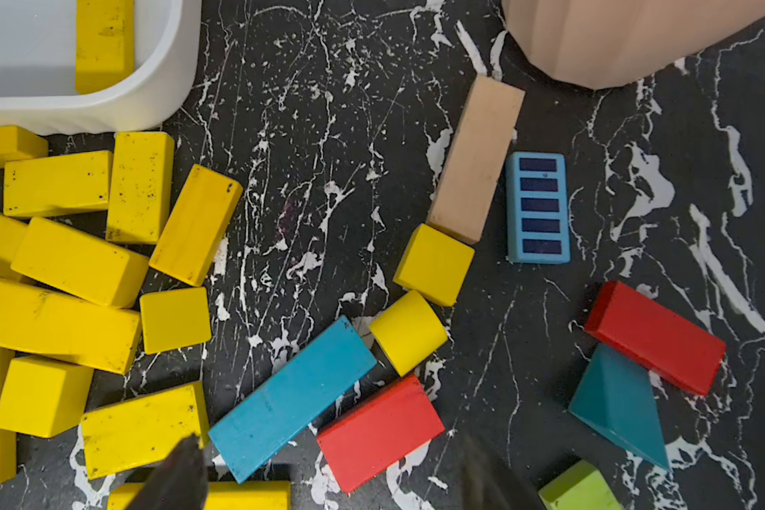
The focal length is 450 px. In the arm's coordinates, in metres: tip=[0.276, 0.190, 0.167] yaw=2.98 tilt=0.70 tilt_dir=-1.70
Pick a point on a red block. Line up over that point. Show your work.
Red block: pixel (385, 427)
Going straight down, the gripper lands at: (343, 379)
Offset right in the image ≈ 0.022 m
Offset up in the image ≈ -0.021 m
Image right, in the arm's axes = (cos(yaw), sin(yaw)) = (cos(2.98), sin(2.98)) = (-0.987, 0.161)
Image up, in the arm's axes = (-sin(yaw), cos(yaw)) = (-0.161, -0.987)
Move = offset right × image right + offset up × image up = 0.022 × (-0.987, 0.161) + (-0.021) × (-0.161, -0.987) = (-0.018, 0.024) m
New position = tip + move = (0.276, 0.190) + (-0.018, 0.024) = (0.258, 0.214) m
Length of the move = √((-0.018)² + 0.024²) = 0.030 m
Lined up before moving (within 0.02 m)? 0.030 ≥ 0.02, so no
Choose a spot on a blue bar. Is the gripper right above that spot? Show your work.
Blue bar: pixel (328, 367)
Going straight down, the gripper lands at: (343, 379)
Offset right in the image ≈ -0.008 m
Offset up in the image ≈ 0.006 m
Image right, in the arm's axes = (cos(yaw), sin(yaw)) = (cos(2.98), sin(2.98)) = (-0.987, 0.161)
Image up, in the arm's axes = (-sin(yaw), cos(yaw)) = (-0.161, -0.987)
Move = offset right × image right + offset up × image up = -0.008 × (-0.987, 0.161) + 0.006 × (-0.161, -0.987) = (0.007, -0.007) m
New position = tip + move = (0.276, 0.190) + (0.007, -0.007) = (0.283, 0.183) m
Length of the move = √(0.007² + (-0.007)²) = 0.010 m
Lined up (within 0.02 m)? 0.010 < 0.02, so yes
